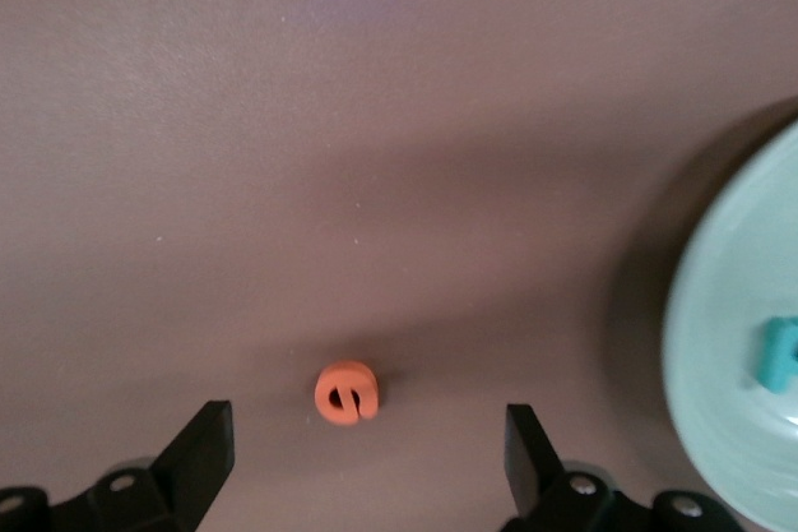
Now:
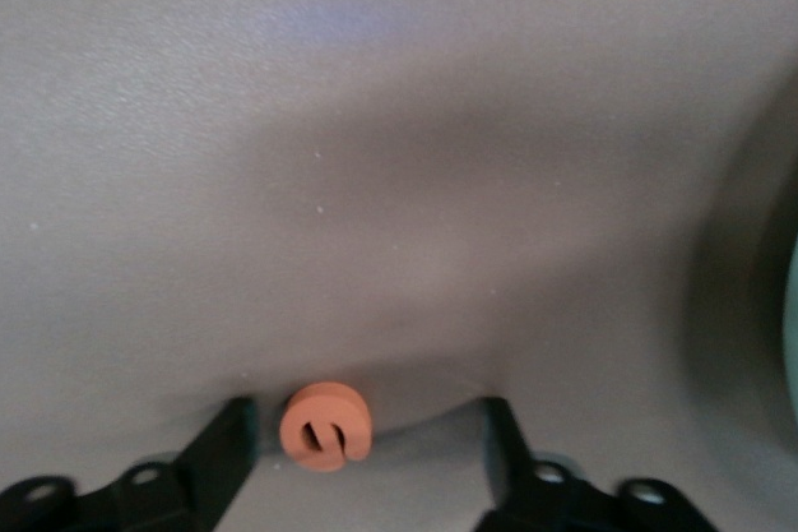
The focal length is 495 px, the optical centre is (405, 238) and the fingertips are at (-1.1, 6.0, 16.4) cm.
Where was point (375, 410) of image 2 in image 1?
[382, 382]
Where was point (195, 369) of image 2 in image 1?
[257, 345]
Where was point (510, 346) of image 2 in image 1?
[480, 341]
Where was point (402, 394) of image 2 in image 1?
[402, 372]
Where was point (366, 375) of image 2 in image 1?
[378, 357]
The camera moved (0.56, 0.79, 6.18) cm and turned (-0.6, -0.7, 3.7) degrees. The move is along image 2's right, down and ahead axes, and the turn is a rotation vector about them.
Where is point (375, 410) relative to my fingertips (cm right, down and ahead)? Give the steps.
Same point in image 1: (382, 382)
Lens distortion: small
Corrected for the turn = (382, 382) rotated by (0.6, 0.7, -3.7) degrees = (397, 377)
Shift in y = 377 - 410 = -33 px
Pixels from centre = 377 - 238 = 139 px
Depth = (focal length × move down - pixels from centre × move ahead) / shift = (495 × 0.79 - 139 × 6.18) / (-33) = (391.05 - 859.02) / (-33) = -467.97 / (-33) = 14.2 cm
Right of the camera = (x - centre x) × depth / focal length = (375 - 405) × 14.2 / 495 = -0.9 cm
Down from the camera = (y - centre y) × depth / focal length = (410 - 238) × 14.2 / 495 = 4.9 cm
From the fingertips = (right, down, depth) - fingertips = (-0.9, 4.9, 14.2) - (-1.1, 6.0, 16.4) = (0.2, -1.1, -2.2) cm
Between the fingers? maybe
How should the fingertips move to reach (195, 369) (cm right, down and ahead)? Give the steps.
Same point in image 1: (257, 345)
Lens distortion: small
Corrected for the turn = (257, 345) rotated by (0.6, 0.7, -3.7) degrees = (271, 348)
Shift in x = 271 - 195 = 76 px
Pixels from centre = 271 - 405 = -134 px
Depth = (focal length × move right - pixels from centre × move ahead) / shift = (495 × 0.56 - (-134) × 6.18) / 76 = (277.2 - (-828.12)) / 76 = 1105.32 / 76 = 14.5 cm
Right of the camera = (x - centre x) × depth / focal length = (195 - 405) × 14.5 / 495 = -6.2 cm
Down from the camera = (y - centre y) × depth / focal length = (369 - 238) × 14.5 / 495 = 3.8 cm
From the fingertips = (right, down, depth) - fingertips = (-6.2, 3.8, 14.5) - (-1.1, 6.0, 16.4) = (-5.1, -2.2, -1.9) cm
Between the fingers? no
